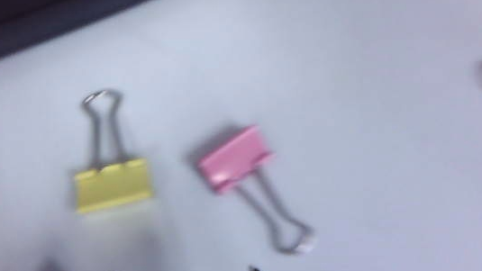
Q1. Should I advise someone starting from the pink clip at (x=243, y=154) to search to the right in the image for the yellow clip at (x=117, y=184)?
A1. No

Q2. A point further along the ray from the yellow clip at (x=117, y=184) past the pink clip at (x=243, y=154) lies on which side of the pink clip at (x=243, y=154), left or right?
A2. Right

